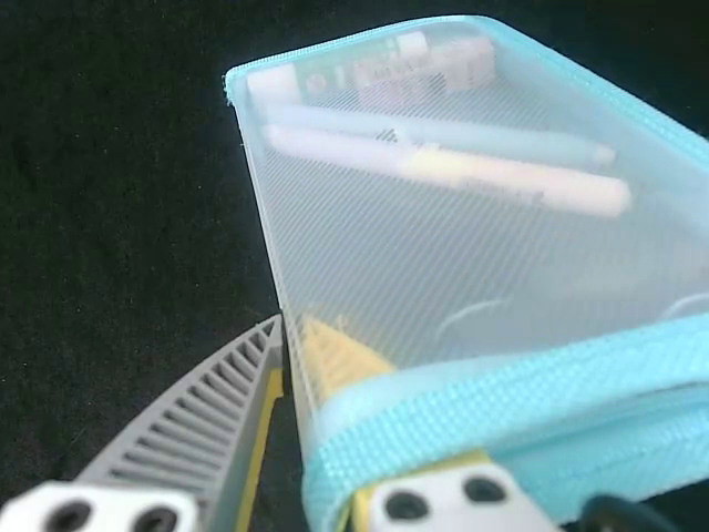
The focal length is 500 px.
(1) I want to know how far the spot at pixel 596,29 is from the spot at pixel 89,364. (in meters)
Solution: 0.311 m.
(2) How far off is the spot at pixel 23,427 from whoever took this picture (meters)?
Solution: 0.246 m.
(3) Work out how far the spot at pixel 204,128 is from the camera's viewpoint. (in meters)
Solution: 0.248 m.
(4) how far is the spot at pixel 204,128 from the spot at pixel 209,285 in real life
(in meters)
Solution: 0.077 m.
